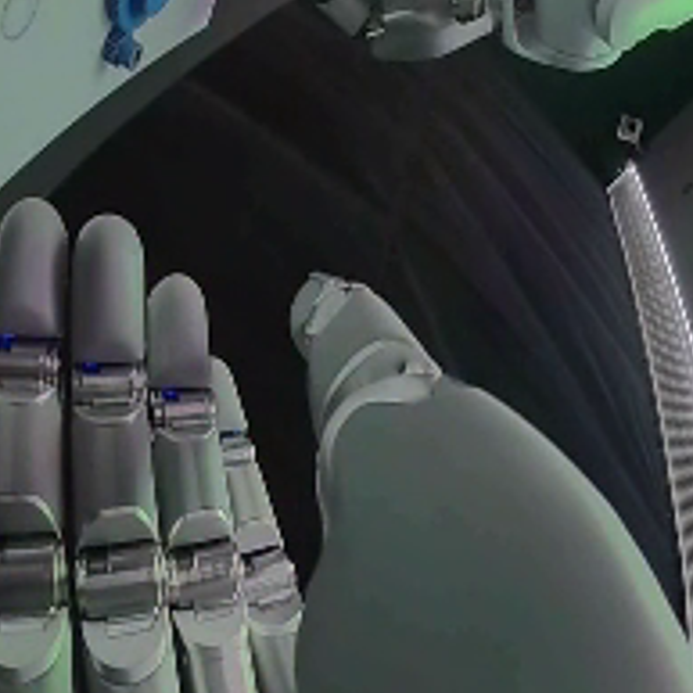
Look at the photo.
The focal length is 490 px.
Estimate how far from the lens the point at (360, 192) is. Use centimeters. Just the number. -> 103.1
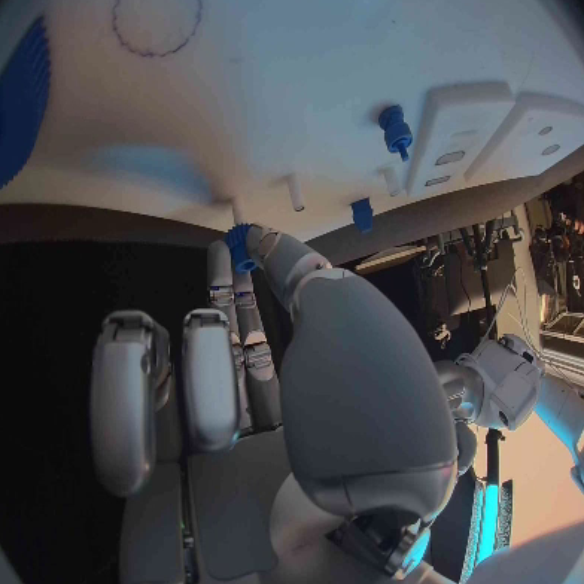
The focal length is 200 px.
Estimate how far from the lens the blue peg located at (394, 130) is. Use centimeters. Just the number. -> 8.2
